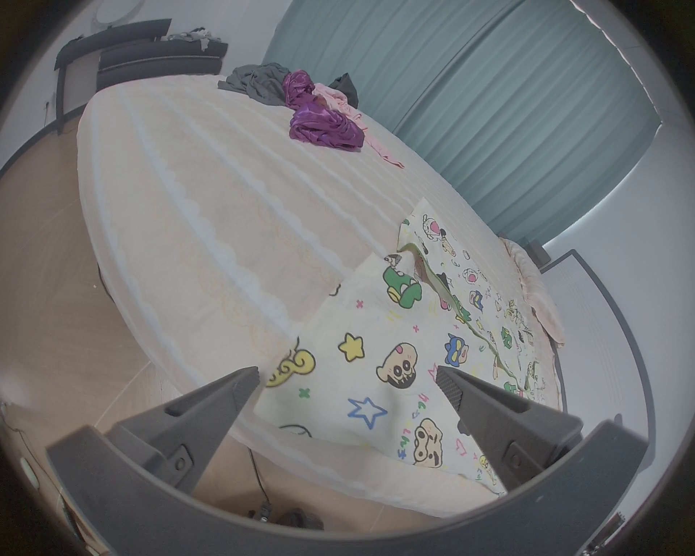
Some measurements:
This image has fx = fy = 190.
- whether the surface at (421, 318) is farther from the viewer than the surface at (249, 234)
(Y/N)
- Y
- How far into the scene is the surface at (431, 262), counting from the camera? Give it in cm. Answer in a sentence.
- The surface at (431, 262) sits 27.3 cm from the camera.
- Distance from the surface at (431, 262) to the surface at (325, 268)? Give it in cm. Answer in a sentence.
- The Euclidean distance from the surface at (325, 268) to the surface at (431, 262) measures 18.2 cm.
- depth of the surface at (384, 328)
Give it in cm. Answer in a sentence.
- The surface at (384, 328) sits 16.0 cm from the camera.
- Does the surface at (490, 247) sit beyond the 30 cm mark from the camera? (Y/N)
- Y
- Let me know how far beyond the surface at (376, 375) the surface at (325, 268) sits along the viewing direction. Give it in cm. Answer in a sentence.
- The distance from the camera to the surface at (325, 268) exceeds that to the surface at (376, 375) by 3.7 cm.
